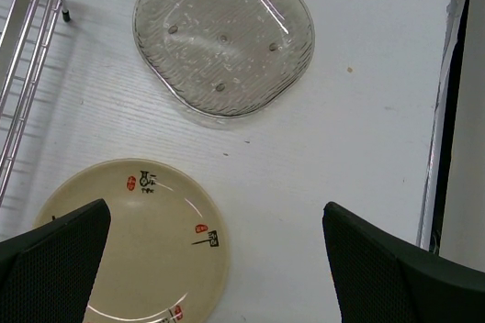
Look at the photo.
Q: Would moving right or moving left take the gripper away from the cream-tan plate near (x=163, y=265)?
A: right
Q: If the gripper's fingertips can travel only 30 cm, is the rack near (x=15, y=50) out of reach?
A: no
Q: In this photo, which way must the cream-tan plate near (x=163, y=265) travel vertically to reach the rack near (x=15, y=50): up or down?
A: up
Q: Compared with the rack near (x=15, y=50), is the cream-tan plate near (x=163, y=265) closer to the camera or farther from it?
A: farther
